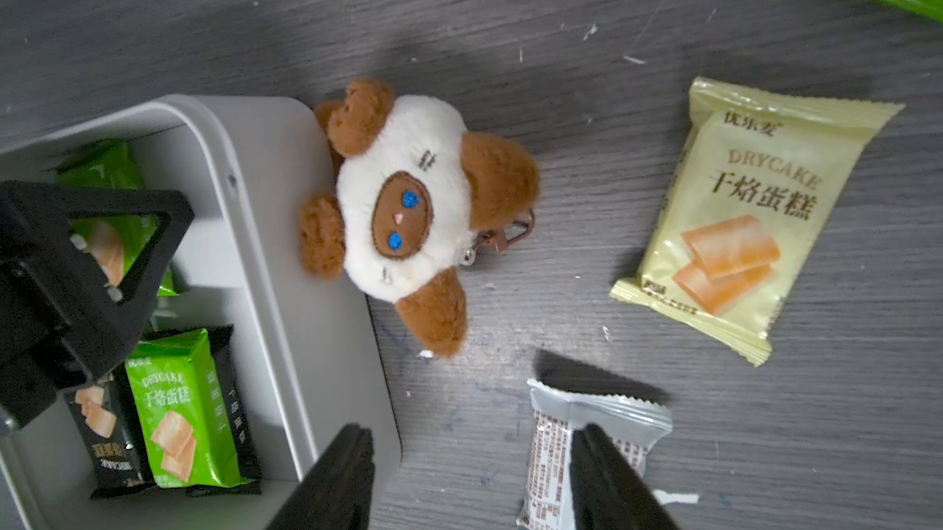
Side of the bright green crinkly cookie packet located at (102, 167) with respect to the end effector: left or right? left
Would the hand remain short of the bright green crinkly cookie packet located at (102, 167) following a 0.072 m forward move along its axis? yep
